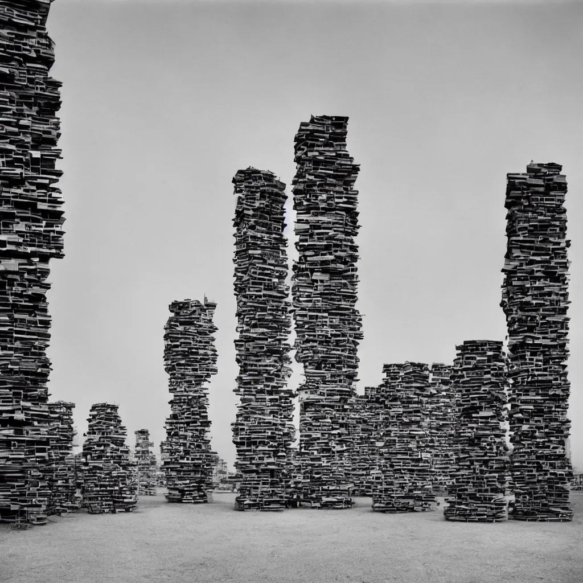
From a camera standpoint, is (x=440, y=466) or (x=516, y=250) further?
(x=440, y=466)

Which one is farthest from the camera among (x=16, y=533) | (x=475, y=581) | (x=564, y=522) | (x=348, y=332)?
(x=348, y=332)

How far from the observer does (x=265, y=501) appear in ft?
78.8

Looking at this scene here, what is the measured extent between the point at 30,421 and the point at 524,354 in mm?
12970

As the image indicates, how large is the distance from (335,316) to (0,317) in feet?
35.0

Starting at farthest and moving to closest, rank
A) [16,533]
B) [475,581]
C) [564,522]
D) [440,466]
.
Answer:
[440,466]
[564,522]
[16,533]
[475,581]

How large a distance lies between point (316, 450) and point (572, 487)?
2281 centimetres

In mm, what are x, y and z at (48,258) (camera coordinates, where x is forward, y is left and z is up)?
(19250, 5802, 796)

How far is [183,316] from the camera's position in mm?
30422

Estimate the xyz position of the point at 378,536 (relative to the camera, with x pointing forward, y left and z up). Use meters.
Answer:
(17.45, -1.88, -5.31)

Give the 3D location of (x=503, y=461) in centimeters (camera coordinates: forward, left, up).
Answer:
(2123, -557, -448)

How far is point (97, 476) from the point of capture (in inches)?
965

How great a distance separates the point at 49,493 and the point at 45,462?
123 cm

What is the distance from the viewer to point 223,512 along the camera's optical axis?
23641 mm

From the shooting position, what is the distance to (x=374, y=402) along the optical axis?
33594 mm

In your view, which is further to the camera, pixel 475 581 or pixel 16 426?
pixel 16 426

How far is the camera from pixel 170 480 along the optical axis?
29.4 m

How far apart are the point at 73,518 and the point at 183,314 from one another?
10.3m

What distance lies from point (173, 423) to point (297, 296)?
7.61 metres

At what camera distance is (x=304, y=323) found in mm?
25469

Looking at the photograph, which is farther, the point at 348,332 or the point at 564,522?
the point at 348,332

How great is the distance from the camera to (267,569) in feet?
45.9

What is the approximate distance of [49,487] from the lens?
23.4 m
